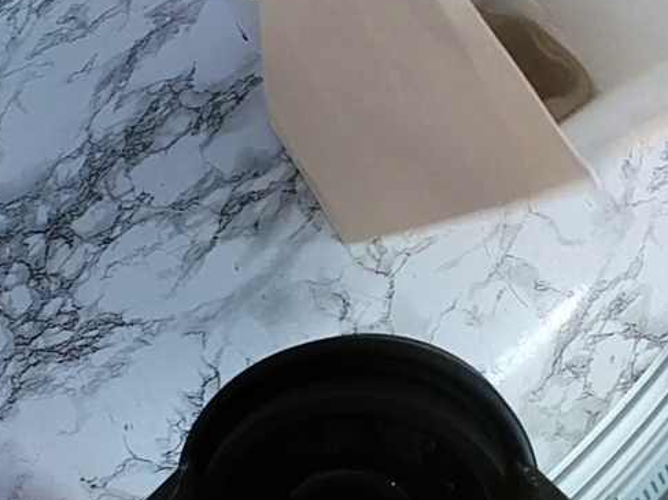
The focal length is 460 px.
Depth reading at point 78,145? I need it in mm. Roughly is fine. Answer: 317
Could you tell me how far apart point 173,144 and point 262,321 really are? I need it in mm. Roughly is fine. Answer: 144
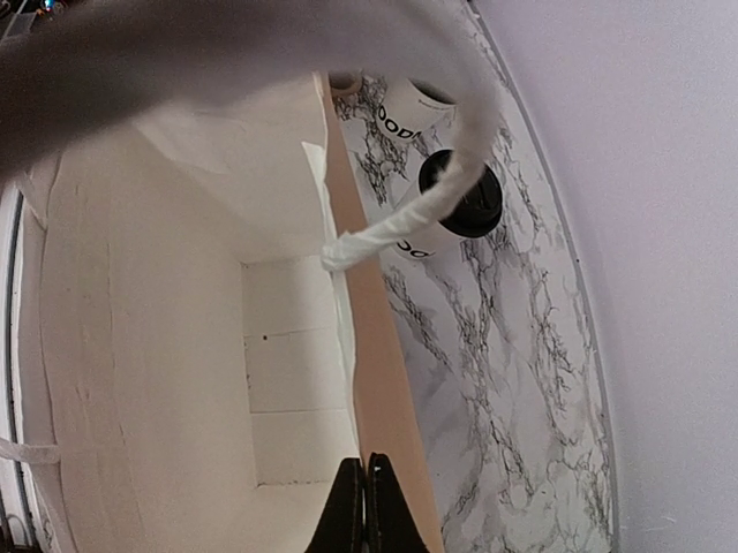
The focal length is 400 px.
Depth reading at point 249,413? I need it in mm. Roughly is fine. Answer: 324
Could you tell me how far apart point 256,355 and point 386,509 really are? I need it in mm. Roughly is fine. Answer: 293
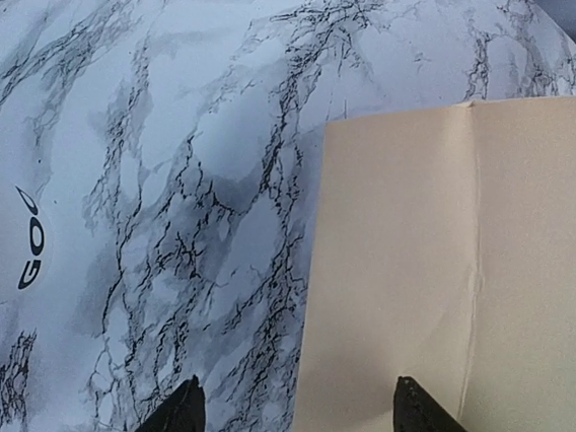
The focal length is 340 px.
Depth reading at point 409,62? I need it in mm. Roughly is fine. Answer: 231
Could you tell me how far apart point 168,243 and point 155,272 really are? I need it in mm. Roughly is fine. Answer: 17
